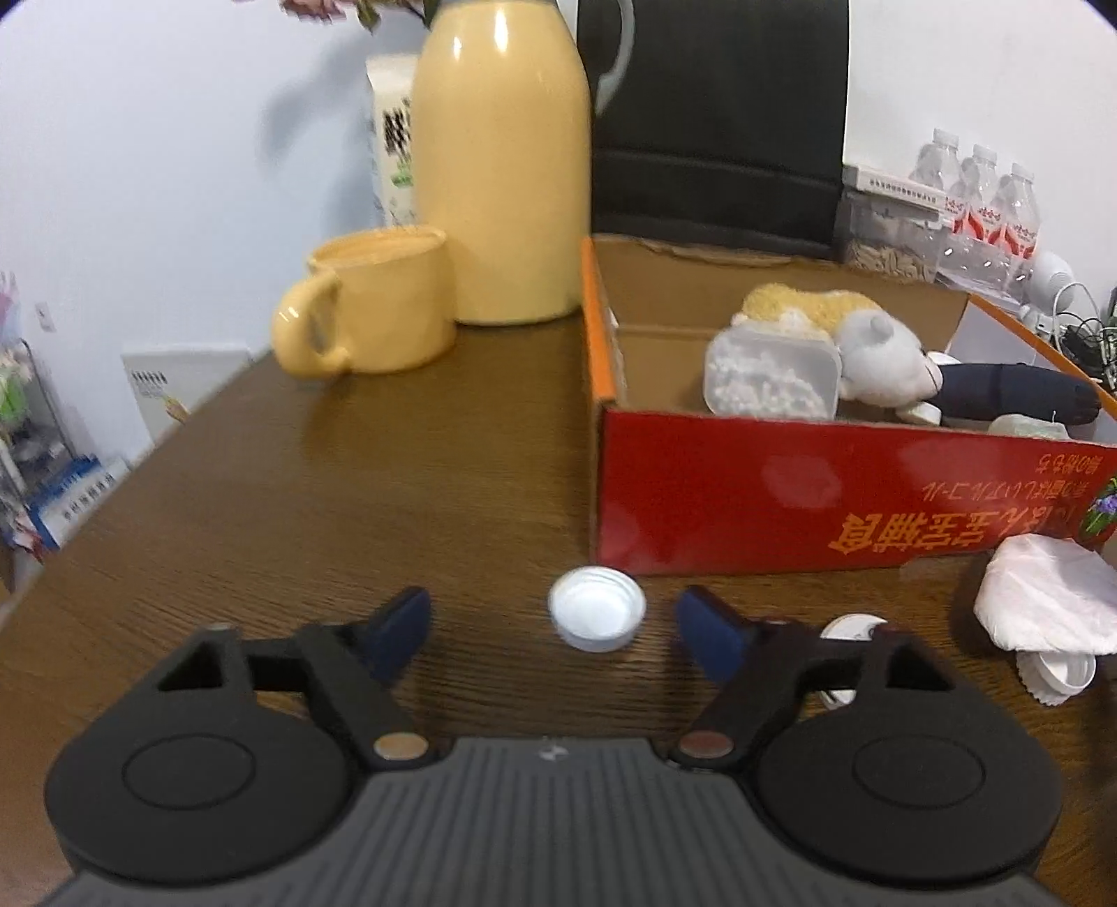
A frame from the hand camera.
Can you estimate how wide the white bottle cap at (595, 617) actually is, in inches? It measures about 1.2 inches.
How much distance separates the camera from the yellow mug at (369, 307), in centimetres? About 28.8 centimetres from the camera.
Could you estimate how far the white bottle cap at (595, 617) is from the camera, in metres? That's 0.158 metres.
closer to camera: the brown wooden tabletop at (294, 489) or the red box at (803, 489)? The red box, it seems.
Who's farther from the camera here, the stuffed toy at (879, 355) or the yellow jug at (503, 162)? That's the yellow jug.
